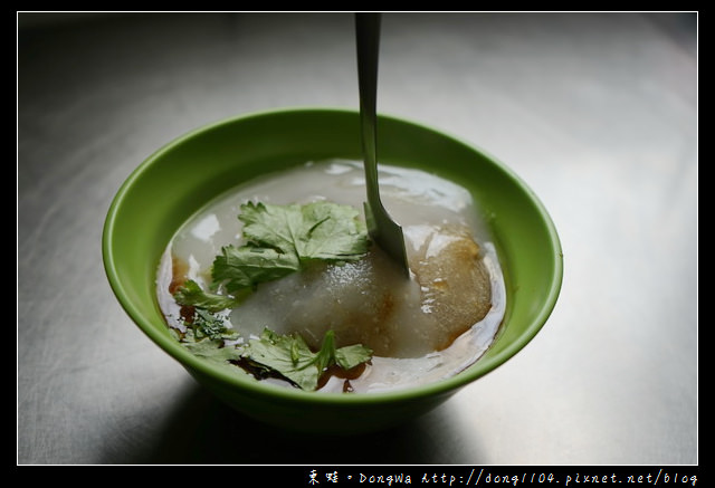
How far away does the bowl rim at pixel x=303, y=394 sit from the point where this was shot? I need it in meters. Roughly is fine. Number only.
0.28
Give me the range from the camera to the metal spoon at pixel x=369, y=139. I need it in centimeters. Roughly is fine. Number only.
32
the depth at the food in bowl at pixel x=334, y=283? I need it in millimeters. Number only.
320
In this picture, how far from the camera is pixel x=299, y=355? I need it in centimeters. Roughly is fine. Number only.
31
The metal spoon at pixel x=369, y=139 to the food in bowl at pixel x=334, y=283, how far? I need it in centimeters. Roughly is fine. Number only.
4
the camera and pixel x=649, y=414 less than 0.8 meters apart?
Yes.
